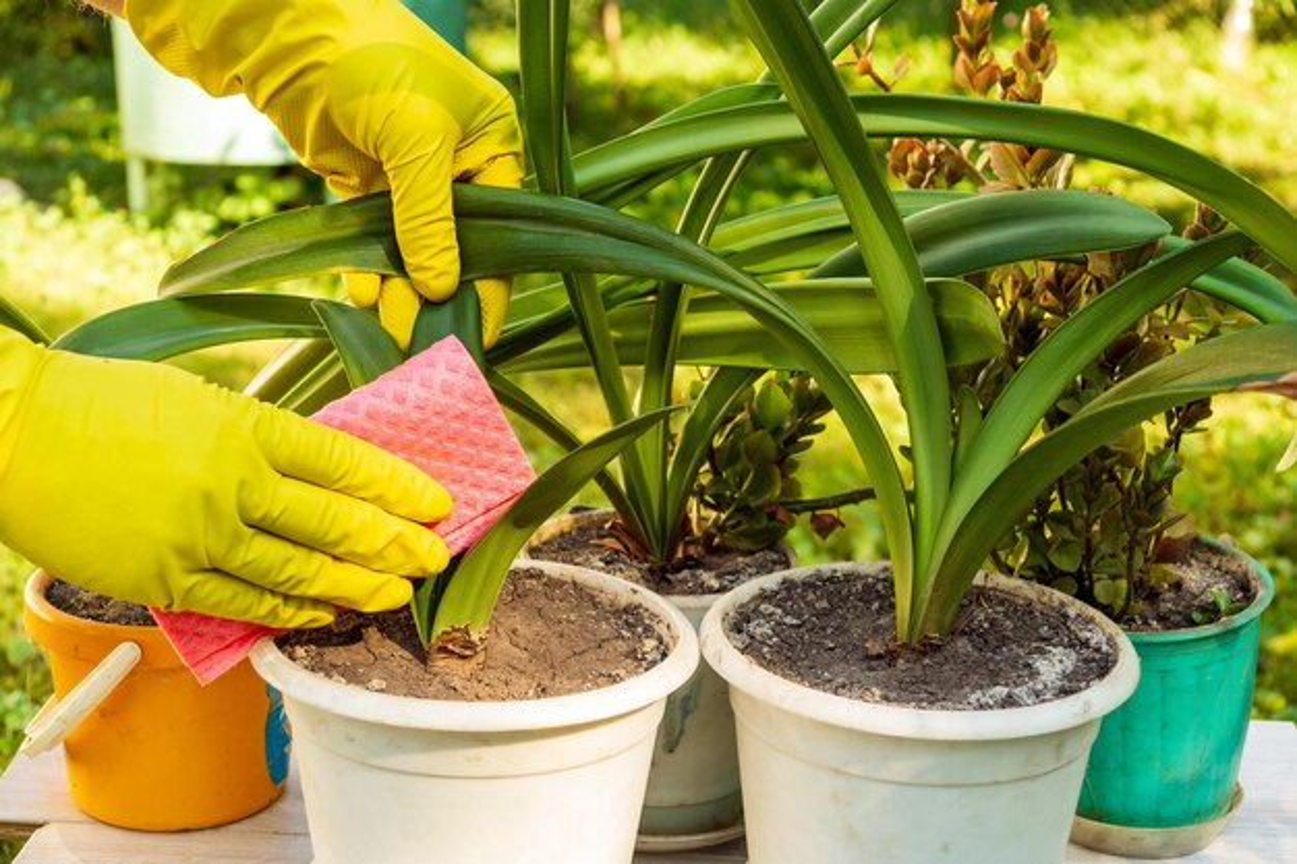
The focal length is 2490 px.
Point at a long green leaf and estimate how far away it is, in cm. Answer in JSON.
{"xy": [960, 125], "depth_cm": 115.5}
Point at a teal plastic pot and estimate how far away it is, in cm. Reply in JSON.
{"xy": [1179, 732], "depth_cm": 124.3}
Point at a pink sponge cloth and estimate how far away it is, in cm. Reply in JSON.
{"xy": [417, 434], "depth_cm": 112.4}
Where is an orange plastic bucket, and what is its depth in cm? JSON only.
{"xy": [160, 730], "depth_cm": 127.0}
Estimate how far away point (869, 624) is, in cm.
119.9
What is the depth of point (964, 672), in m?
1.14
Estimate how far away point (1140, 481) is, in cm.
129.3
